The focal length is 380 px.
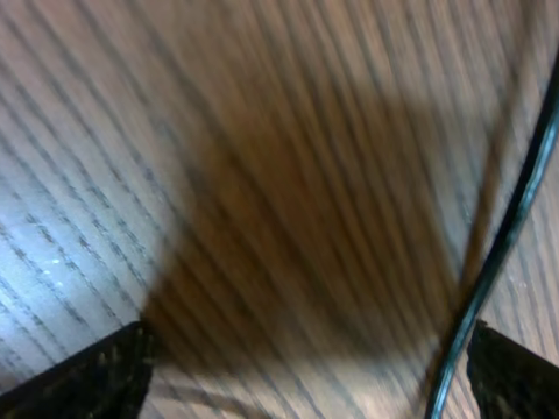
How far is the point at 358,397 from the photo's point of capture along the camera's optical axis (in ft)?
0.361

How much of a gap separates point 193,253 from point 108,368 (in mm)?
30

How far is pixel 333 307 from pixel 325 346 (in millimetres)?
12

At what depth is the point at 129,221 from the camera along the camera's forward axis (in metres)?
0.092

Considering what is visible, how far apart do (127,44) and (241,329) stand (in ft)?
0.236

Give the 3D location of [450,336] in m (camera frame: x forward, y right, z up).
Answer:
(0.103, 0.049, -0.036)

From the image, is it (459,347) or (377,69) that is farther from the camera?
(459,347)

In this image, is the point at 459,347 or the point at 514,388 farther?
the point at 459,347

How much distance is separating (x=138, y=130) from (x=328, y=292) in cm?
6.0

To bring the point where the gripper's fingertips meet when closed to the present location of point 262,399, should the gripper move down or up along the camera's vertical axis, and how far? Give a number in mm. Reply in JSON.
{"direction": "down", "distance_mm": 21}

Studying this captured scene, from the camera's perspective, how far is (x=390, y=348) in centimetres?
10.4

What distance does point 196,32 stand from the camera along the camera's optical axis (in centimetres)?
8.0

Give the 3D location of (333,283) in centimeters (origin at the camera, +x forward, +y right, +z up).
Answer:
(9.7, 1.4, -1.9)

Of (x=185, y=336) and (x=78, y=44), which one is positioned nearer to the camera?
(x=78, y=44)

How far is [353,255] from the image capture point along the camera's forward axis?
0.095 meters

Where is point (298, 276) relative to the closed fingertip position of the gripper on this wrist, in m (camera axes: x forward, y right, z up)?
(0.002, -0.003, 0.017)

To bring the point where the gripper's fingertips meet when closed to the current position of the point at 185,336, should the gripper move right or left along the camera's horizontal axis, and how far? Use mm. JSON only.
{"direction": "left", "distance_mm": 32}

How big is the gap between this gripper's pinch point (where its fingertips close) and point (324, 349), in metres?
0.011

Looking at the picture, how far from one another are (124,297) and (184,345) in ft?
0.066

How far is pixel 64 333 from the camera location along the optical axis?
10.1 cm

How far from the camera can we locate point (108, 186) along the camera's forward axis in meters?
0.089

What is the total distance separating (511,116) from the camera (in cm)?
8.5

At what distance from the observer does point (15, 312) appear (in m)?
0.098

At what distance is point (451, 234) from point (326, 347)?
46mm

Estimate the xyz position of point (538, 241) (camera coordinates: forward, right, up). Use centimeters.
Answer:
(9.6, 7.0, -0.9)
